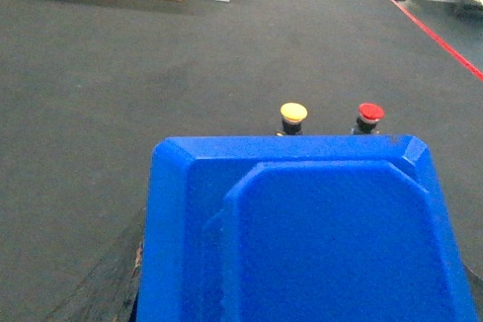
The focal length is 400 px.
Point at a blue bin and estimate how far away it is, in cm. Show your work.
Position in the image: (294, 235)
Opposite edges: (144, 236), (452, 236)
Span in the image = 452 − 144 = 308 px
Actual span ≈ 5.0 cm
Distance from the camera = focal length × actual span / span in the image = 400 × 5.0 / 308 = 6.5 cm
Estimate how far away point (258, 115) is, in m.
0.721
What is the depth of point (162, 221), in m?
0.064
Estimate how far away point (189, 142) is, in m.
0.071
